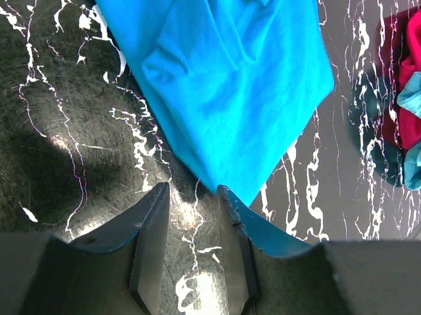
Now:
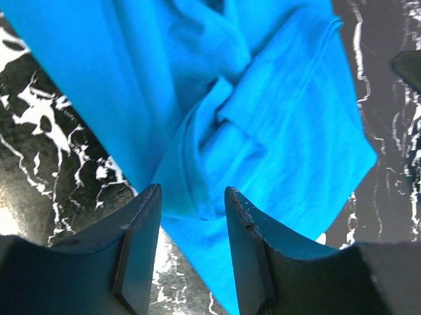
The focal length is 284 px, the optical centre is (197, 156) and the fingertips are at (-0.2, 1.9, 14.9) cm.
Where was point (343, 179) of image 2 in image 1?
[313, 86]
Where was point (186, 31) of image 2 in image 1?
out of view
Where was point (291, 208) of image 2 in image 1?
[275, 95]
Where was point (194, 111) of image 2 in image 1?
out of view
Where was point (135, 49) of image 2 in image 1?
out of view
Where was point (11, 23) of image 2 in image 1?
out of view
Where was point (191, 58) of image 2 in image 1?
out of view
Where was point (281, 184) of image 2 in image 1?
[266, 70]
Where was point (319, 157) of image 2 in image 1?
[296, 54]
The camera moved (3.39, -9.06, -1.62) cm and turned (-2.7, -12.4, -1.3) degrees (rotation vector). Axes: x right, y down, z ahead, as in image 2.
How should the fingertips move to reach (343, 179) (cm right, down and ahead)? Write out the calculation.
In image 1: (313, 86)
Lens distortion: small
Without the rotation = (313, 86) rotated by (2.7, 12.4, 1.3) degrees = (397, 65)
Shift in y = 65 - 179 = -114 px
Pixels from centre = 65 - 156 = -91 px
Depth = (focal length * move down - pixels from centre * move ahead) / shift = (284 * (-9.06) - (-91) * (-1.62)) / (-114) = (-2573.04 - 147.42) / (-114) = -2720.46 / (-114) = 23.9 cm
Right of the camera ≈ 12.5 cm
Down from the camera ≈ 2.0 cm
Offset = (right, down, depth) - fingertips = (12.5, 2.0, 23.9) - (-0.2, 1.9, 14.9) = (12.7, 0.1, 9.0) cm
Would the fingertips close on that exact spot? no
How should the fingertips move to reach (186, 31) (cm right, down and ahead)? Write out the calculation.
In image 1: out of view, so can't triangulate
Depth by eye ≈ 16.7 cm
Right of the camera = (x - centre x) * depth / focal length = (186 - 197) * 16.7 / 284 = -0.6 cm
Down from the camera = (y - centre y) * depth / focal length = (31 - 156) * 16.7 / 284 = -7.4 cm
Offset = (right, down, depth) - fingertips = (-0.6, -7.4, 16.7) - (-0.2, 1.9, 14.9) = (-0.4, -9.3, 1.8) cm
Would the fingertips close on that exact spot? no
